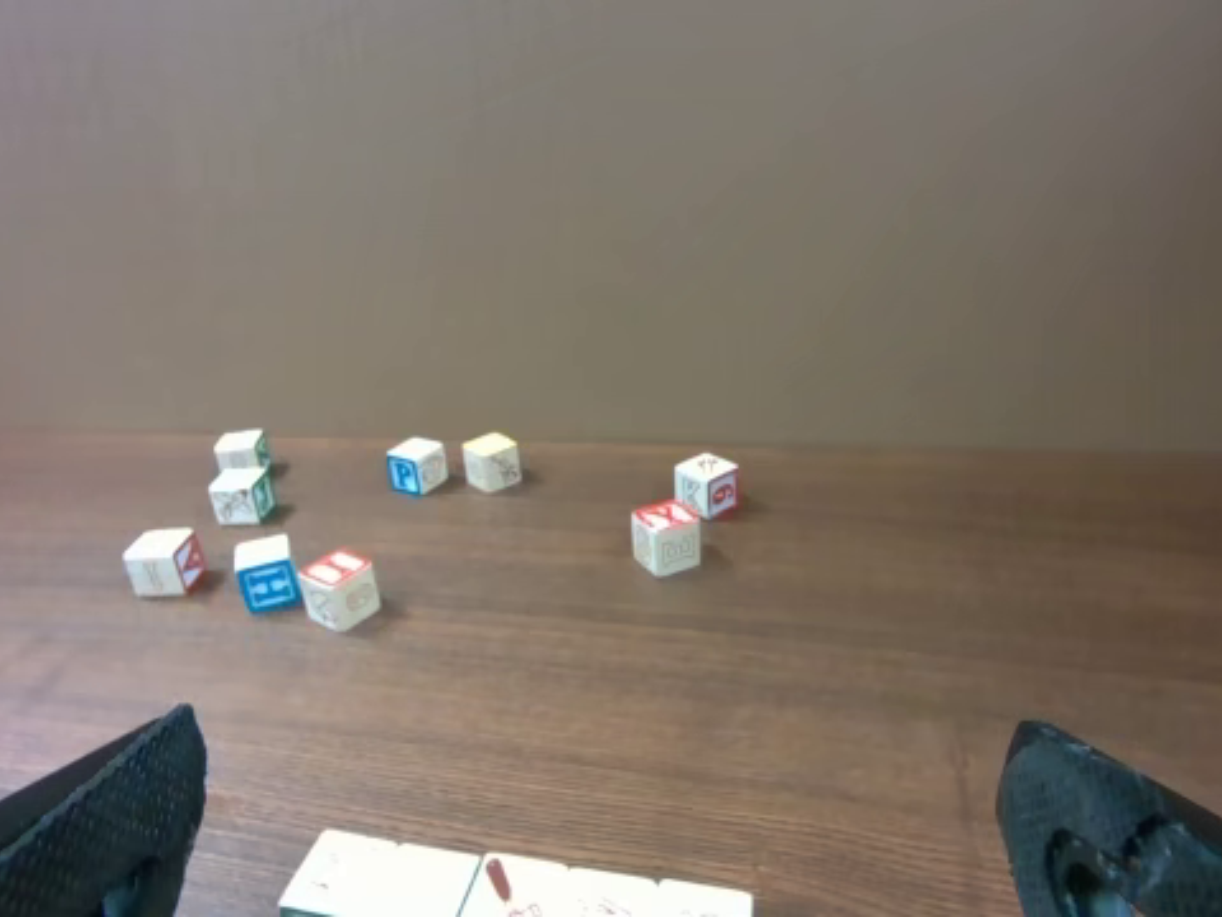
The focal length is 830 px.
- Can I get the width of the pale block at column 665, row 520 in centimeters?
- Roughly 3.6 cm
- Estimate the distance from the camera to the pale block at column 665, row 520. (in centimeters)
- Roughly 47.3 cm
- i need the depth for the blue-marked cube at column 263, row 559
(in centimeters)
- Roughly 46.2 cm
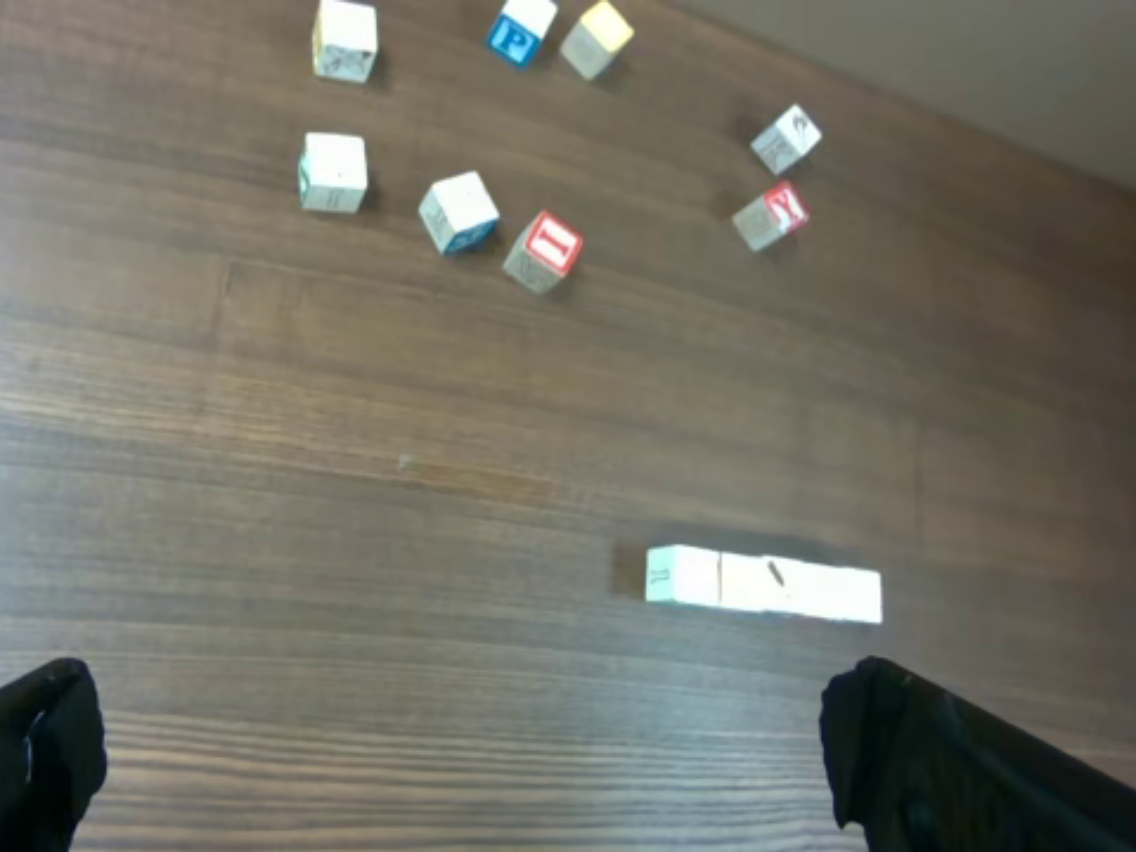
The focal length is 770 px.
- Can I get the width of the blue-marked cube at column 457, row 211 in centimeters?
- Roughly 3.8 cm
- Estimate the distance from the camera to the pale block at column 330, row 166. (in centimeters)
- Roughly 40.0 cm
- i need the depth for the blue-marked cube at column 457, row 211
(in centimeters)
- Roughly 42.1 cm
